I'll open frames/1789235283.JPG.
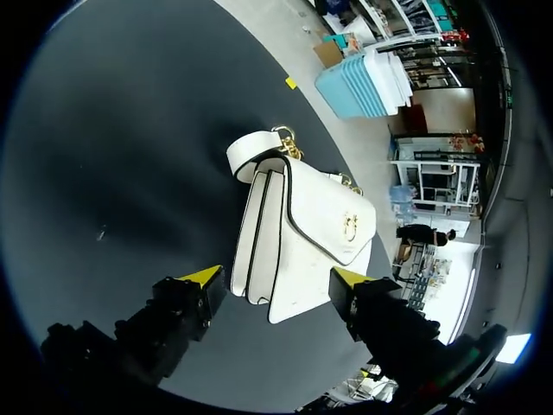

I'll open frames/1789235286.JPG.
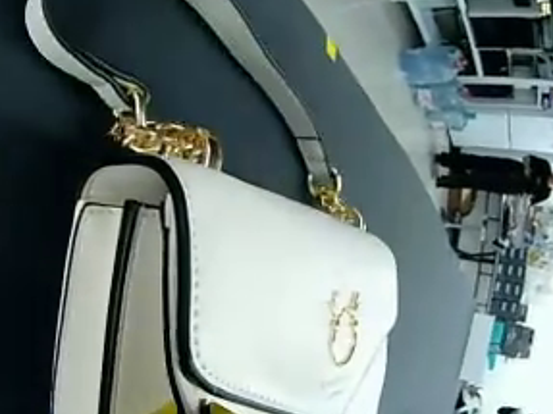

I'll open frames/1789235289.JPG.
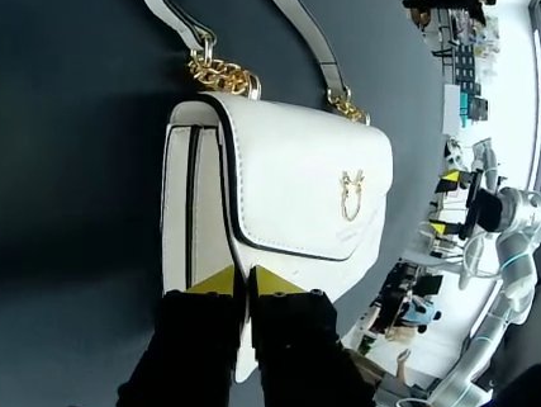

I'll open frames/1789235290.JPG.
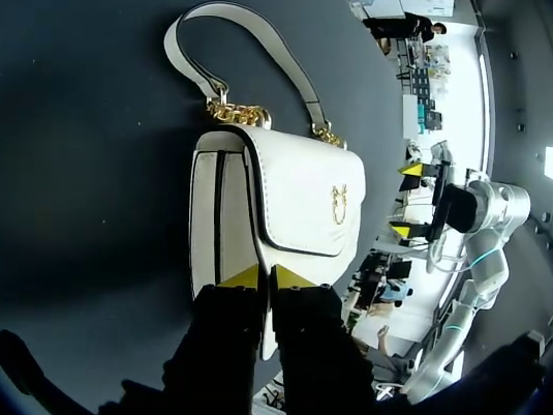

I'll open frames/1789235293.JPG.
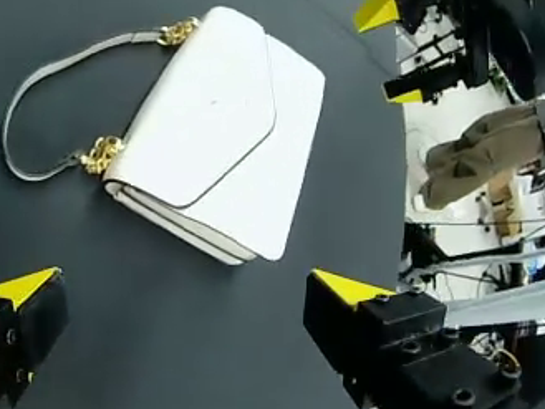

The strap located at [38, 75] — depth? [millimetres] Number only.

222

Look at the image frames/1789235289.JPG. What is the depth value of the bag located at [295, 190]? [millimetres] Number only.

126

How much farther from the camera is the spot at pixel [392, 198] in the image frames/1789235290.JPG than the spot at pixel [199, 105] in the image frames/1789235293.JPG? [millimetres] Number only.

764

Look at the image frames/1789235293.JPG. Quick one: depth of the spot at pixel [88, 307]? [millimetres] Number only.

228

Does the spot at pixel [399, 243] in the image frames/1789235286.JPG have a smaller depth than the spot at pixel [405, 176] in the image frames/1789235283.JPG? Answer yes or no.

yes

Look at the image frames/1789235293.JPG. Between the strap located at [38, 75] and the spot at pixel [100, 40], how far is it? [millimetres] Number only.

69

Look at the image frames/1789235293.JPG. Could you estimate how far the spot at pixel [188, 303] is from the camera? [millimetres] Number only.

280

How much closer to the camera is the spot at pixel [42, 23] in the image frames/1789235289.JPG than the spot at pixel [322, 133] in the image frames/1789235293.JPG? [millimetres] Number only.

359

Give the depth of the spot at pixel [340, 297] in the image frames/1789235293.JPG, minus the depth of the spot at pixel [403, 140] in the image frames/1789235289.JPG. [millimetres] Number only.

-396

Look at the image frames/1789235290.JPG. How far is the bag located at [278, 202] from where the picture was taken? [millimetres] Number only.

109

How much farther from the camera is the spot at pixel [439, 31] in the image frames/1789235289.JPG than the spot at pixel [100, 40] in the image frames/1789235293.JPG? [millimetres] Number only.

3246

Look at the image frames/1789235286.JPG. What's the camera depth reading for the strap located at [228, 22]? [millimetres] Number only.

190

